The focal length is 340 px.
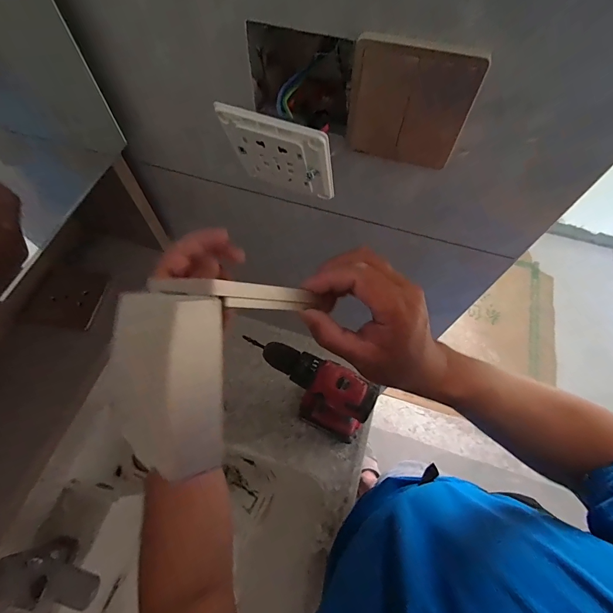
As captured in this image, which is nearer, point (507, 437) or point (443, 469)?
point (507, 437)

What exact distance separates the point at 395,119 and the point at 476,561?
1.082 ft

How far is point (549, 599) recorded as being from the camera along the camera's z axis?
19.6 centimetres

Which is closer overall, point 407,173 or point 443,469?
point 407,173

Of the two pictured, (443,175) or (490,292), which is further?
(490,292)

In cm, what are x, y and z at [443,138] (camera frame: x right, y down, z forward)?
(10.4, -12.8, 25.9)

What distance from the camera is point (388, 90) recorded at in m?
0.24

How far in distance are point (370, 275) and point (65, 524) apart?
706 mm

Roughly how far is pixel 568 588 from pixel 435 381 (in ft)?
0.46

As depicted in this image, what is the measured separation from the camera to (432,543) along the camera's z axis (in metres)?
0.30

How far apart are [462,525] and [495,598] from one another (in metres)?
0.09

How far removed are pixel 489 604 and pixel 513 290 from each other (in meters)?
1.84

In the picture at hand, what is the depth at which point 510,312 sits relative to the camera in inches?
68.38

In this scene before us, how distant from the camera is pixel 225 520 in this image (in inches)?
14.15

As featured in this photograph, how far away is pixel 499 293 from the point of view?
5.760 ft

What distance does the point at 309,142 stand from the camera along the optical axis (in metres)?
0.22

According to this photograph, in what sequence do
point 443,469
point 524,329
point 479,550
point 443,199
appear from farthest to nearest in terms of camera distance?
point 524,329 > point 443,469 > point 443,199 > point 479,550

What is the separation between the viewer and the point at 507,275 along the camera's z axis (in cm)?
176.9

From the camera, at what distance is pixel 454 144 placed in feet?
0.85

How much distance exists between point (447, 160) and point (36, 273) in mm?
507

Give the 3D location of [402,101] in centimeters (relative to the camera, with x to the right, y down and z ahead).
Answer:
(6.9, -14.7, 24.4)

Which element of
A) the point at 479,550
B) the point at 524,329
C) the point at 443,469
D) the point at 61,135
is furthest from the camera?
the point at 524,329

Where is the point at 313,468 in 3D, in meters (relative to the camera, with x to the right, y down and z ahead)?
(0.014, 0.296, 0.623)
